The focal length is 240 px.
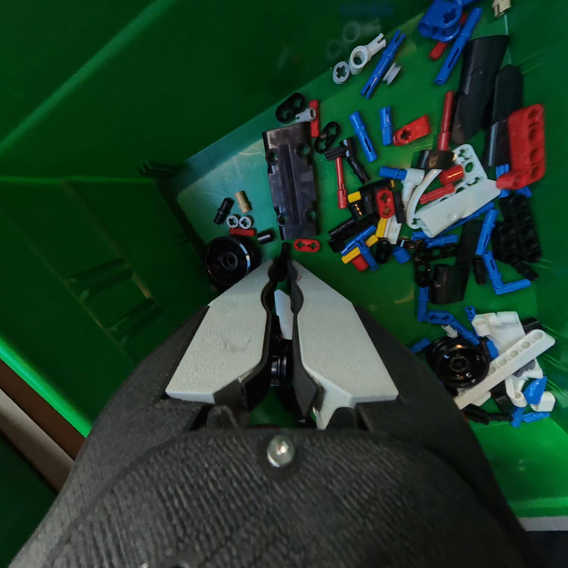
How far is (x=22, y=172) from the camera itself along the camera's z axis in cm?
8.2

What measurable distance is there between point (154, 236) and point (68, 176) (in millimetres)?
42

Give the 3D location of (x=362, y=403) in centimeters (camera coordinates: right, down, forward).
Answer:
(2.1, 3.1, 6.3)

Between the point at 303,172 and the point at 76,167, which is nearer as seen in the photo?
the point at 76,167

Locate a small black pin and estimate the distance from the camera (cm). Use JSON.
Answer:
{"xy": [284, 249], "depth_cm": 14.7}

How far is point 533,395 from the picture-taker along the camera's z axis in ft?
0.53

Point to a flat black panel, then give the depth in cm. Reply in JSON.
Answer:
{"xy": [292, 181], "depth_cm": 12.7}

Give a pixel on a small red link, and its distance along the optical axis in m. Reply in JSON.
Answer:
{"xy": [306, 245], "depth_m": 0.143}

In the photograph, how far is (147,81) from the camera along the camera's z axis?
0.227ft

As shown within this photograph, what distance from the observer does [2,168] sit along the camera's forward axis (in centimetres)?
7.6

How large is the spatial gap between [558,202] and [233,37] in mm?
146

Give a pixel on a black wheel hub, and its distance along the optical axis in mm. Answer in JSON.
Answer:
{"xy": [229, 261], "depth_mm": 145}

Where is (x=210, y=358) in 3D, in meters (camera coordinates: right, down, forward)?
(-0.023, 0.023, 0.074)

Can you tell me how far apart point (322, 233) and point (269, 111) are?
6.8cm

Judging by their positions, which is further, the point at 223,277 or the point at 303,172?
the point at 223,277

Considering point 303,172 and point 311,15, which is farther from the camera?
point 303,172

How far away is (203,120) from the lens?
0.338ft

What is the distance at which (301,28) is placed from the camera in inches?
3.04

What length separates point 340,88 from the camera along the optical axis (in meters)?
0.12

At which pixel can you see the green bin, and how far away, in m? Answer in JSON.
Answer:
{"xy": [92, 138], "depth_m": 0.082}

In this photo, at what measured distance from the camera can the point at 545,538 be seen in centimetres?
35.5

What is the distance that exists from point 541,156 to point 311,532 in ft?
0.52
